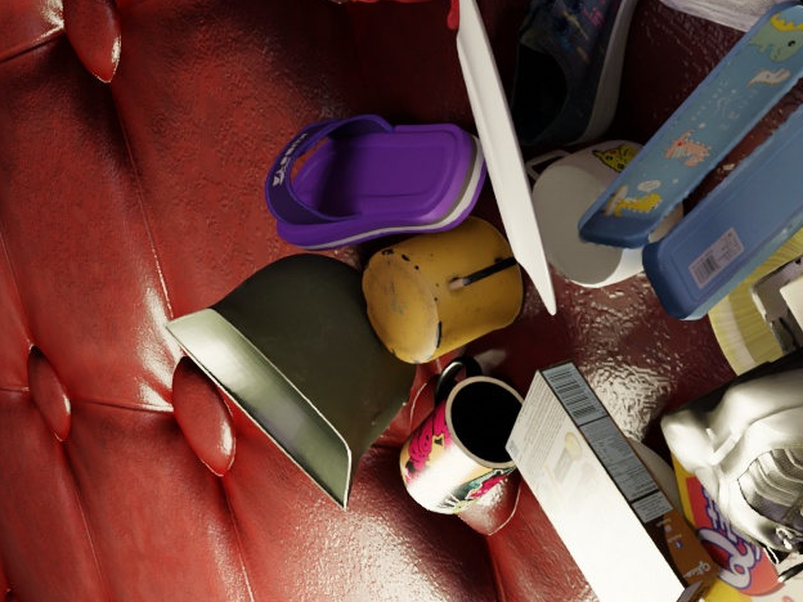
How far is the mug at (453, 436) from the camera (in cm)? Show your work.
Opposite edges: (446, 375), (446, 515)
Physical size across the line of sight ≈ 11.9 cm
Size in the image = 515 - 375 = 140 px
Focal length ≈ 1180 px
Distance from the camera = focal length × physical size / size in the image = 1180 × 11.9 / 140 = 100.3 cm
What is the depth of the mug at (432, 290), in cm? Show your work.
Opposite edges: (371, 325), (516, 261)
Physical size across the line of sight ≈ 12.8 cm
Size in the image = √((516 - 371)² + (325 - 261)²) = 158 px
Distance from the camera = focal length × physical size / size in the image = 1180 × 12.8 / 158 = 95.6 cm
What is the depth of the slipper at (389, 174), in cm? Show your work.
Opposite edges: (264, 195), (483, 159)
Physical size across the line of sight ≈ 18.4 cm
Size in the image = √((483 - 264)² + (195 - 159)²) = 222 px
Distance from the camera = focal length × physical size / size in the image = 1180 × 18.4 / 222 = 97.8 cm
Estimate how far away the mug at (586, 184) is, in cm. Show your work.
Opposite edges: (548, 260), (680, 205)
Physical size across the line of sight ≈ 10.0 cm
Size in the image = √((680 - 548)² + (260 - 205)²) = 143 px
Distance from the camera = focal length × physical size / size in the image = 1180 × 10.0 / 143 = 82.5 cm
